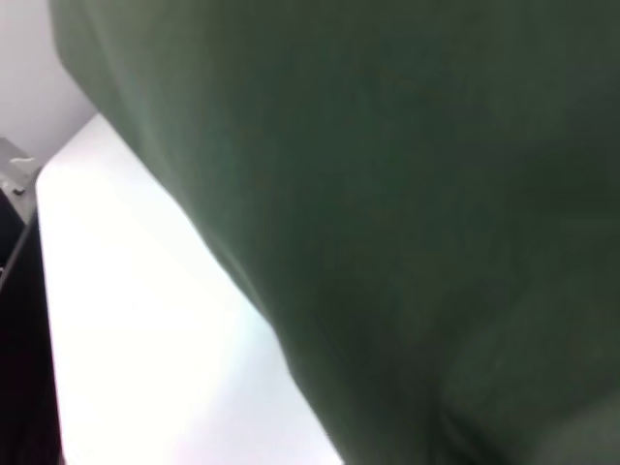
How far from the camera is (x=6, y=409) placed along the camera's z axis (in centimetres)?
55.0

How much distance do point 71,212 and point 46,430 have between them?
23.6 centimetres

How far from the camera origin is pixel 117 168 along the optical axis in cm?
50.8

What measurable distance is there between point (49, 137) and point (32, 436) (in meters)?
0.307

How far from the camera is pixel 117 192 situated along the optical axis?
0.480 meters

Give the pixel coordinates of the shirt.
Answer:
(407, 214)

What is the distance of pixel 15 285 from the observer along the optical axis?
58.1 centimetres

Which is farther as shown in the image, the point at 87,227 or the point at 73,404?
the point at 87,227

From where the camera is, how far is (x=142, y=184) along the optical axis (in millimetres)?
463

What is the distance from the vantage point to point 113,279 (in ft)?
1.316

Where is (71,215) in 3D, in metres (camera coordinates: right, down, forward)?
(-0.210, -0.017, 0.508)

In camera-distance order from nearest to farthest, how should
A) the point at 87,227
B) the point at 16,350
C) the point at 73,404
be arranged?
the point at 73,404 < the point at 87,227 < the point at 16,350

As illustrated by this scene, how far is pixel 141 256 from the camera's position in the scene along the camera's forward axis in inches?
15.69

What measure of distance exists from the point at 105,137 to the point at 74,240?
0.454 ft

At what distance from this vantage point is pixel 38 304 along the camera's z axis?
59.6 cm

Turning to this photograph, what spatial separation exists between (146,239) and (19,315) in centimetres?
25.7

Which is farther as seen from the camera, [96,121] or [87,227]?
[96,121]

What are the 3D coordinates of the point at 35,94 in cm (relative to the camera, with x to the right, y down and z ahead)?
(-28.8, -14.5, 61.0)
